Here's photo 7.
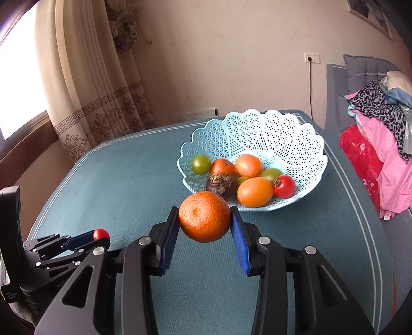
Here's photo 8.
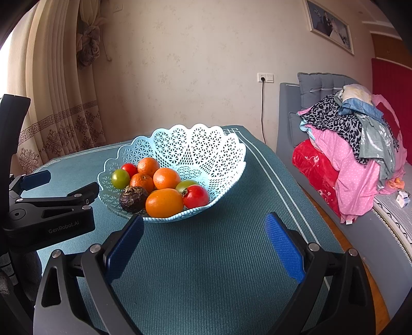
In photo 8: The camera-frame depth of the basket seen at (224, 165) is 0.24 m.
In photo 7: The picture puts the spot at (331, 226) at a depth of 0.14 m.
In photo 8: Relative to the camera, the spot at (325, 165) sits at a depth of 0.94 m.
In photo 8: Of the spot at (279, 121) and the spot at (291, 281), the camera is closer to the spot at (291, 281).
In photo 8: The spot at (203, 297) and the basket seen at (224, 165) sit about 0.19 m from each other.
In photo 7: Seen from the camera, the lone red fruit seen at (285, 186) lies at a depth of 0.16 m.
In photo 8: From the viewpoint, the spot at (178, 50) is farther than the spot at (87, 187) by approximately 0.90 m.
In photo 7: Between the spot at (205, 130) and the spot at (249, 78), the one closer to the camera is the spot at (205, 130).
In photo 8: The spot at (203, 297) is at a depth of 0.11 m.
